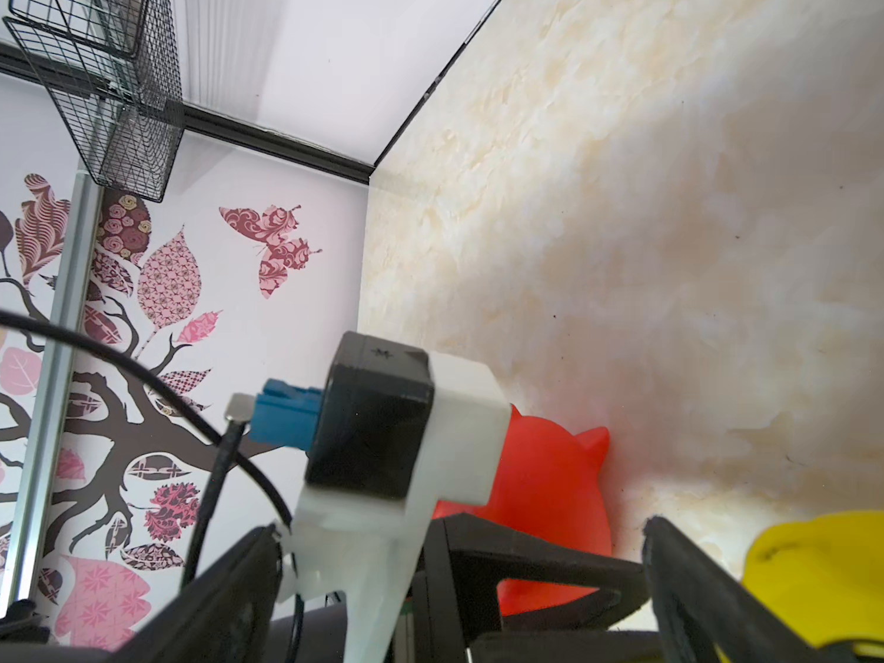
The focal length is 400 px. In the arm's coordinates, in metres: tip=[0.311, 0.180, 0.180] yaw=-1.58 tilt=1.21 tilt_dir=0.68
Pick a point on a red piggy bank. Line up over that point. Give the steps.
Red piggy bank: at (546, 502)
Going straight down, the gripper lands at: (788, 516)
Error right in the image ≈ -0.078 m
Error up in the image ≈ 0.003 m
Image right, in the arm's axes = (cos(yaw), sin(yaw)) = (cos(-1.58), sin(-1.58)) = (-0.009, -1.000)
Image up, in the arm's axes = (-sin(yaw), cos(yaw)) = (1.000, -0.009)
Move = error right · image right + error up · image up = -0.078 · (-0.009, -1.000) + 0.003 · (1.000, -0.009) = (0.004, 0.078) m
New position = tip + move = (0.311, 0.180) + (0.004, 0.078) = (0.315, 0.258) m
Length of the move = √(0.004² + 0.078²) = 0.078 m
Lined up already (within 0.02 m)? 0.078 ≥ 0.02, so no
